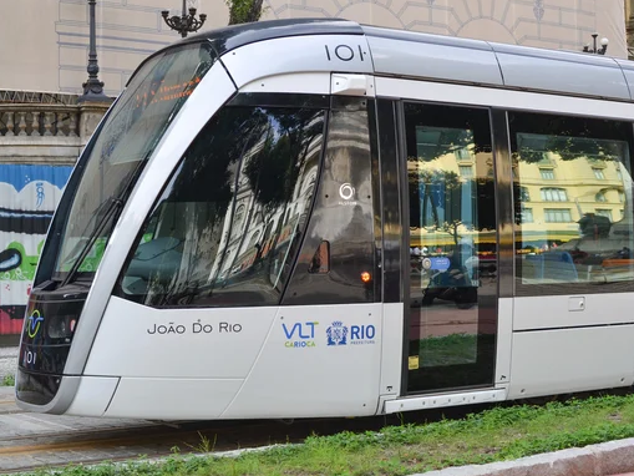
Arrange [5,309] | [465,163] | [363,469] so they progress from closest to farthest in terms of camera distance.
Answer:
[363,469], [465,163], [5,309]

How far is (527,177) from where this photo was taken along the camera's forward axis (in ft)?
29.4

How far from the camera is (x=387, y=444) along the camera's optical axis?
6.96 meters

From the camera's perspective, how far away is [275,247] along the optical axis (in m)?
7.59

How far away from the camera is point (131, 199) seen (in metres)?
7.31

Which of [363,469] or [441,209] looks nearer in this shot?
[363,469]

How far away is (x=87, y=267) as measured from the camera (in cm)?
745

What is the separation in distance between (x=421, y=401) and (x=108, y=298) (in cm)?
256

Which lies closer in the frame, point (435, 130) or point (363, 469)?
point (363, 469)

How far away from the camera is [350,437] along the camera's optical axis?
6993 mm

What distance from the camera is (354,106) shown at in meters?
7.99

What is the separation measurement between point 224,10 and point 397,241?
19.6 m

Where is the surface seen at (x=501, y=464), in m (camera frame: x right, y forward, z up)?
(1.05, 6.03, -1.29)

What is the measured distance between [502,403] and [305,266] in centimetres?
314

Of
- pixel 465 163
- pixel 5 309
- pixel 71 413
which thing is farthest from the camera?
pixel 5 309

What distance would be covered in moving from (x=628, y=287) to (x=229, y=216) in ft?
13.2

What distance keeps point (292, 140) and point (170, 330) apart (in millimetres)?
1660

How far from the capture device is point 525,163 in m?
8.97

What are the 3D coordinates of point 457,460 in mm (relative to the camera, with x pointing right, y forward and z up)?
(825, 6202, -1304)

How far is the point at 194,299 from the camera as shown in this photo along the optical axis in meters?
7.33

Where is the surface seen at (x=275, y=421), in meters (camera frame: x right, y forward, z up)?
(-0.35, 9.12, -1.58)

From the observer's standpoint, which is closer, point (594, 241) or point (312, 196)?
point (312, 196)

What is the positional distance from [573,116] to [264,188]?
324 cm
